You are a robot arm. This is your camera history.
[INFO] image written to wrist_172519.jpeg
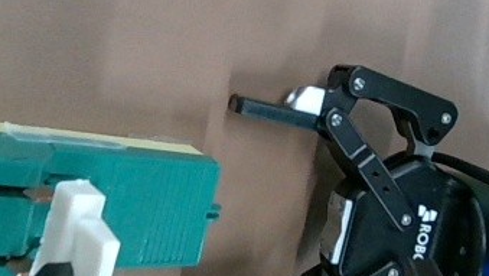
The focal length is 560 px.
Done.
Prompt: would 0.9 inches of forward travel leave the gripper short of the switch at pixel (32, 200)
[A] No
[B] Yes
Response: A

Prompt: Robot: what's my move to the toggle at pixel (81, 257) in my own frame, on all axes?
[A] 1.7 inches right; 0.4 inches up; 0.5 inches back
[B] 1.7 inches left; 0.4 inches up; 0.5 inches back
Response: B

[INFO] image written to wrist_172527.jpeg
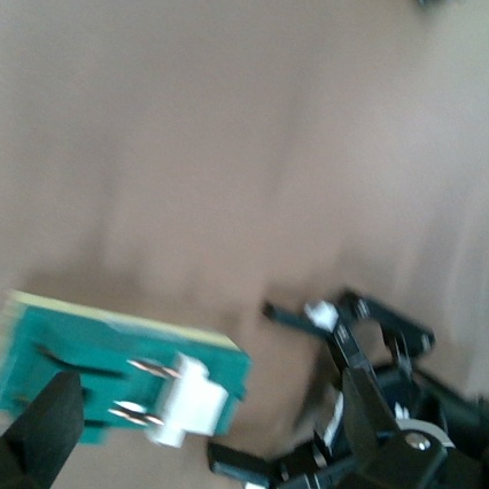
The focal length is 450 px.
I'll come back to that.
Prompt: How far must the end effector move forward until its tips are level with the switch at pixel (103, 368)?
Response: 0.5 inches

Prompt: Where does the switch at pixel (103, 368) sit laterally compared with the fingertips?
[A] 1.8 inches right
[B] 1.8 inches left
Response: B

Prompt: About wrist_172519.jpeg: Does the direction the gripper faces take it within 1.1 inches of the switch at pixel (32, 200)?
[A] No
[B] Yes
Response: A

